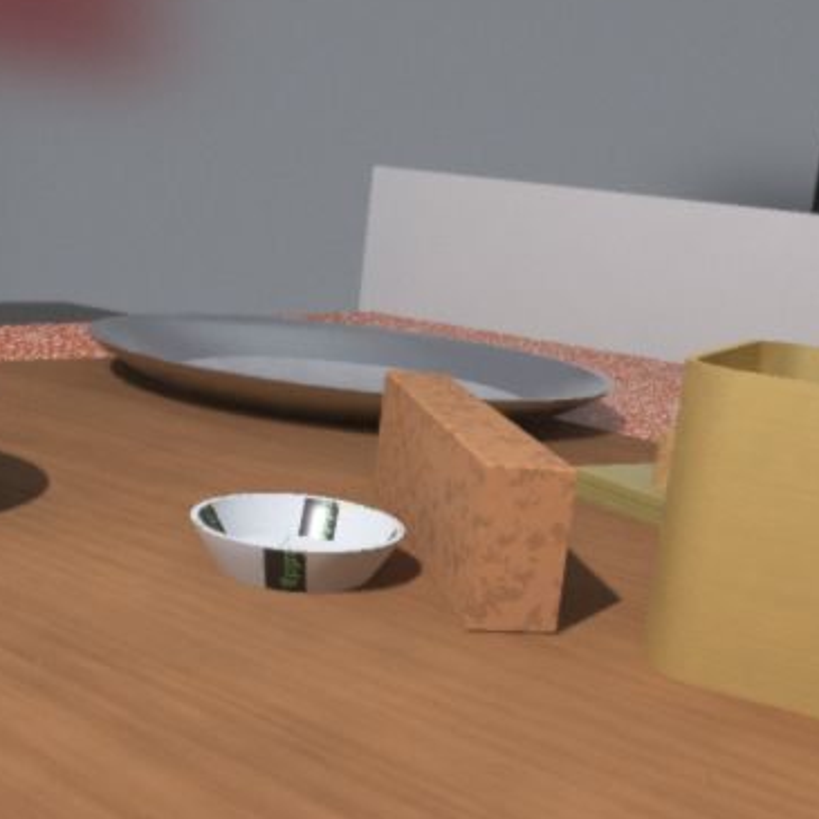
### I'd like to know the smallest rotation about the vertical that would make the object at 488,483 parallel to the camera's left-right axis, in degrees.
79 degrees

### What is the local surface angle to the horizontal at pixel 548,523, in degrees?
90 degrees

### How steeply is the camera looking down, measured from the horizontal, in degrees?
10 degrees

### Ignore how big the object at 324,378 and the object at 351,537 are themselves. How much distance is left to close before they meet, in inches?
5in

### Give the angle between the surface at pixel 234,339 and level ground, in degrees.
28 degrees

